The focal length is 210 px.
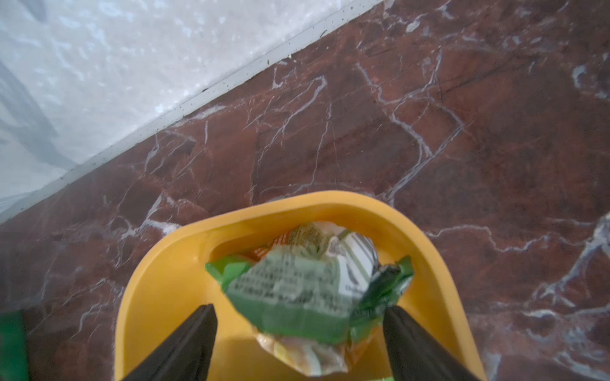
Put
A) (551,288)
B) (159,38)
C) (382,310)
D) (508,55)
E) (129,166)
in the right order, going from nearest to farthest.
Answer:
(382,310), (551,288), (508,55), (159,38), (129,166)

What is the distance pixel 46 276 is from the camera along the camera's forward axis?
0.21 meters

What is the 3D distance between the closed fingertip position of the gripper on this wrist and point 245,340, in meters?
0.09

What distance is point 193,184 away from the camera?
196 millimetres

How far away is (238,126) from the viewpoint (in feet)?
0.65

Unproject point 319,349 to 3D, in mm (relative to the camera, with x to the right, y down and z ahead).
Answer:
(9, 64, 94)

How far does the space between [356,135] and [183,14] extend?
170 millimetres

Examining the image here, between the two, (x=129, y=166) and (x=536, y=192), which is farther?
(x=129, y=166)

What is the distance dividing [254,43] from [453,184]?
0.709ft

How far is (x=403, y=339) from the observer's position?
0.08 m

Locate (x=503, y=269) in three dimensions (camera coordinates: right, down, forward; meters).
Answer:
(0.131, 0.046, 0.136)

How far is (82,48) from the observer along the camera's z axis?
0.552ft

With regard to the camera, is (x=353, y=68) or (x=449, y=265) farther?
(x=353, y=68)

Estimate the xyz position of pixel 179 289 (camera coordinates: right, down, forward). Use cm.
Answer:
(-8.0, 6.1, 14.4)

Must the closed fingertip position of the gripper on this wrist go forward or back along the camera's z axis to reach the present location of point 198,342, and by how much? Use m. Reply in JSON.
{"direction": "back", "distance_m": 0.017}

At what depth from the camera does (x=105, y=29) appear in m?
0.16

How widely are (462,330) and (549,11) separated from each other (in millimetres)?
227

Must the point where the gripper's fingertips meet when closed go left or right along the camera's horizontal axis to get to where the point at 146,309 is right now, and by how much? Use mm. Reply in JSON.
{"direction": "left", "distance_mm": 90}

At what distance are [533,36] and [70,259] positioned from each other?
43.5 cm

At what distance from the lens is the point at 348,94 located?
0.18 metres

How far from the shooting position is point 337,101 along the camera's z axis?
0.594 ft

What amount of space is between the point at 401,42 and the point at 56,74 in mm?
286

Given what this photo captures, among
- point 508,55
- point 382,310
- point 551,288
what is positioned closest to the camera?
point 382,310

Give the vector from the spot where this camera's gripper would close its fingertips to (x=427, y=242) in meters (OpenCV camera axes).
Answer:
(0.054, -0.031, -0.006)

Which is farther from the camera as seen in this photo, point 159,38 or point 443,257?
point 159,38

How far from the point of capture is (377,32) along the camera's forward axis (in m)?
0.18

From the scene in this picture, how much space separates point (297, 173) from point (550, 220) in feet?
0.55
